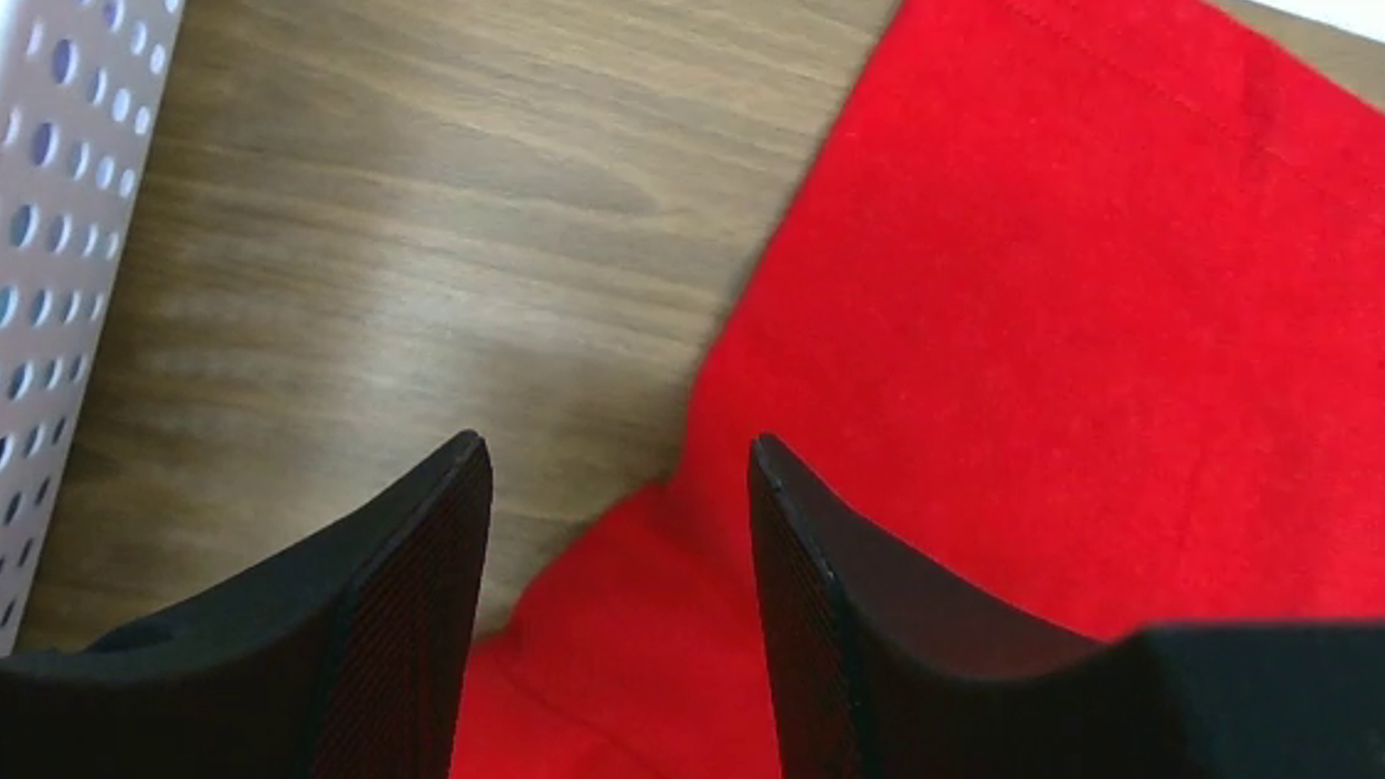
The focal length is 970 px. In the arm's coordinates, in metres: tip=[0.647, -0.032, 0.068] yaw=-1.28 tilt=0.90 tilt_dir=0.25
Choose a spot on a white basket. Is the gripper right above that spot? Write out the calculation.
White basket: at (43, 38)
Spot straight below the gripper: (610, 434)
Error right in the image ≈ -0.074 m
Error up in the image ≈ 0.056 m
Image right, in the arm's axes = (cos(yaw), sin(yaw)) = (cos(-1.28), sin(-1.28)) = (0.287, -0.958)
Image up, in the arm's axes = (-sin(yaw), cos(yaw)) = (0.958, 0.287)
Move = error right × image right + error up × image up = -0.074 × (0.287, -0.958) + 0.056 × (0.958, 0.287) = (0.032, 0.087) m
Target = tip + move = (0.647, -0.032) + (0.032, 0.087) = (0.679, 0.055) m
Length of the move = √(0.032² + 0.087²) = 0.093 m
Lined up (within 0.02 m)? 0.093 ≥ 0.02, so no
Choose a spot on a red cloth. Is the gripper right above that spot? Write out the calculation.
Red cloth: at (1088, 306)
Spot straight below the gripper: (610, 434)
Error right in the image ≈ 0.093 m
Error up in the image ≈ 0.024 m
Image right, in the arm's axes = (cos(yaw), sin(yaw)) = (cos(-1.28), sin(-1.28)) = (0.287, -0.958)
Image up, in the arm's axes = (-sin(yaw), cos(yaw)) = (0.958, 0.287)
Move = error right × image right + error up × image up = 0.093 × (0.287, -0.958) + 0.024 × (0.958, 0.287) = (0.050, -0.082) m
Target = tip + move = (0.647, -0.032) + (0.050, -0.082) = (0.697, -0.114) m
Length of the move = √(0.050² + (-0.082)²) = 0.096 m
Lined up (within 0.02 m)? 0.096 ≥ 0.02, so no
